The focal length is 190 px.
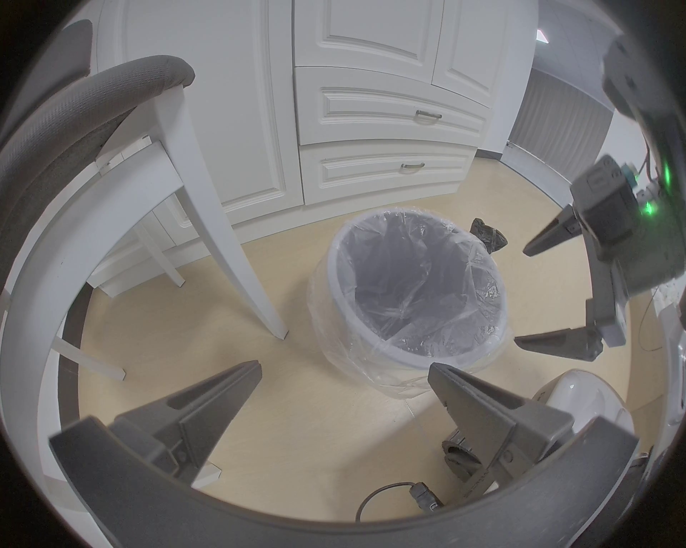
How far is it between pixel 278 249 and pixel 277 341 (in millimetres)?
280

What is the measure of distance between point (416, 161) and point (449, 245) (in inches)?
19.10

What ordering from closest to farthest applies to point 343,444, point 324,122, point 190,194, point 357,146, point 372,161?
1. point 190,194
2. point 343,444
3. point 324,122
4. point 357,146
5. point 372,161

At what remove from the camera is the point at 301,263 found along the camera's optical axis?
51.0cm

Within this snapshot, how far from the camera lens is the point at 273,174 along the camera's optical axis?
16.66 inches

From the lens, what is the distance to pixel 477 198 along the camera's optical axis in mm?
826

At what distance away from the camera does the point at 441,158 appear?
59.5 cm

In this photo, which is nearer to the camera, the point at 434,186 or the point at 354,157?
the point at 354,157

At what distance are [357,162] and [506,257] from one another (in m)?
0.65

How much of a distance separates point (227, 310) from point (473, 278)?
0.51 metres

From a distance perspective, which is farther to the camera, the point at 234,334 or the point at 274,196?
the point at 274,196

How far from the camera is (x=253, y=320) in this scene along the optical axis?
1.315 feet

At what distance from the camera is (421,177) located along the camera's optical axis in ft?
2.10

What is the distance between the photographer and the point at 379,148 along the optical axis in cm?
48.3

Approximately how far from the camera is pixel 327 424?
284 millimetres

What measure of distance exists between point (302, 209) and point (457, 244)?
455 millimetres

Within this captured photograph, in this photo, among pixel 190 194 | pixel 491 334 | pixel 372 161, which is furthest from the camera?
pixel 372 161

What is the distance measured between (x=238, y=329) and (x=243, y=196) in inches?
13.24

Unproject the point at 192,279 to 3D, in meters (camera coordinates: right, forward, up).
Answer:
(-0.448, 0.459, -0.014)

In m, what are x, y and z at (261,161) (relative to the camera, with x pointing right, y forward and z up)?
(-0.195, 0.381, 0.274)

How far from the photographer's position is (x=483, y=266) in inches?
8.58

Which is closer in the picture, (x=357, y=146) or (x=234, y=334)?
(x=234, y=334)

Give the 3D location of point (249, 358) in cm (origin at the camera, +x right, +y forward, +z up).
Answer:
(-19.8, 34.9, -17.7)
